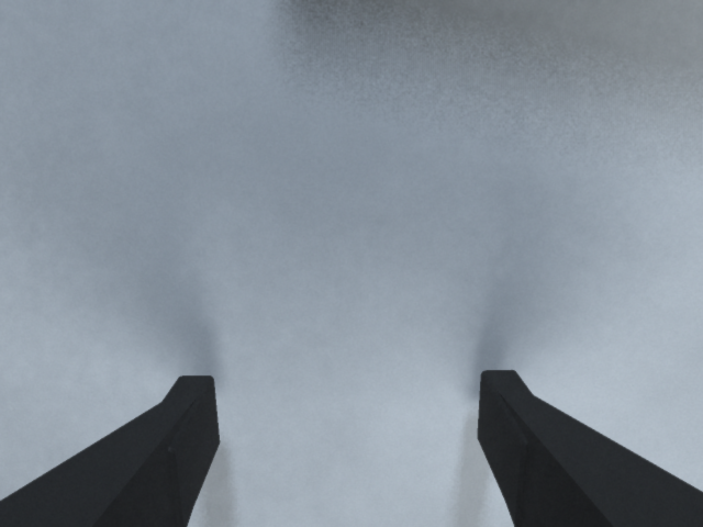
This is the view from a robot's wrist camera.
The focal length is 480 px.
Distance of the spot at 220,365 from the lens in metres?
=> 0.136
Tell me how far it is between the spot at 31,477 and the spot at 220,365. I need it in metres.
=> 0.083
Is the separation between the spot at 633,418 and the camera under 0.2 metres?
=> yes
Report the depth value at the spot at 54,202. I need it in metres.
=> 0.119
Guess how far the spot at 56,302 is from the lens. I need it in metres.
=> 0.130
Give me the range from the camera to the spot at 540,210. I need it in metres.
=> 0.113
